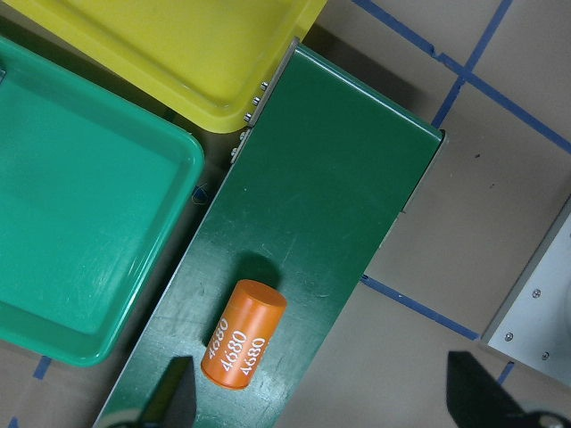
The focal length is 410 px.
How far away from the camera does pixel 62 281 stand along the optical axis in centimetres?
40.5

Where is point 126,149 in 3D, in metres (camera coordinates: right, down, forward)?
(-0.155, -0.059, 0.390)

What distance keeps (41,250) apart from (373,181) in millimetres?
321

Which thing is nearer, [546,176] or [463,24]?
[463,24]

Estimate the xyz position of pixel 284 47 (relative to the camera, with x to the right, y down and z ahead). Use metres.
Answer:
(-0.006, -0.145, 0.364)

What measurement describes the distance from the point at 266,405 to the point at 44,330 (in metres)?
0.23

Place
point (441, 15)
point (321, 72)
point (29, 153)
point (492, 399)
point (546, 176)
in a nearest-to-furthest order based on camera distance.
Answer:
point (492, 399) → point (321, 72) → point (29, 153) → point (441, 15) → point (546, 176)

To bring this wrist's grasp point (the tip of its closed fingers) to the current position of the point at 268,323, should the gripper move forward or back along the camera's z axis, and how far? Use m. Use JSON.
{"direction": "forward", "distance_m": 0.187}

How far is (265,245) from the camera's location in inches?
14.18

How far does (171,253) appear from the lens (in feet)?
1.37

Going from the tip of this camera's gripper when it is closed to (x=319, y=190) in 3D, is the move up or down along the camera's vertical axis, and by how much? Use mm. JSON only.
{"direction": "up", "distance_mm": 78}

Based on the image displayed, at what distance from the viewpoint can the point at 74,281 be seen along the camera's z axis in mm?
407

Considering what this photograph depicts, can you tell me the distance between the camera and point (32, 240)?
0.39m

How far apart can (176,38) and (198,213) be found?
0.542ft

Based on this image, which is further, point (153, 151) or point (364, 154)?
point (153, 151)

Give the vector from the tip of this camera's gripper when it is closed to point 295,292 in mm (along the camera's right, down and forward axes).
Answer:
(-6, 13, 213)

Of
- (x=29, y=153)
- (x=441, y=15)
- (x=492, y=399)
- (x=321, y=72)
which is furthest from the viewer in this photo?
(x=441, y=15)

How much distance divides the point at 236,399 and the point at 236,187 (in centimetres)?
20.1

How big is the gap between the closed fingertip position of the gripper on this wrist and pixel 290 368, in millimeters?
244

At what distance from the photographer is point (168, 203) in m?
0.39

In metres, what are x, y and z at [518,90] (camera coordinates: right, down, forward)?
(0.244, -0.129, 0.439)

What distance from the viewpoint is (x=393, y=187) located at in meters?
0.36

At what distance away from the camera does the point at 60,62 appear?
36.8 cm

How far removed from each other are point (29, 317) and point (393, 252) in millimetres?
377

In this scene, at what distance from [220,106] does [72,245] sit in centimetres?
19.7

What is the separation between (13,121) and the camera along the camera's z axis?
371mm

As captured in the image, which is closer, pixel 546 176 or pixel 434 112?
pixel 434 112
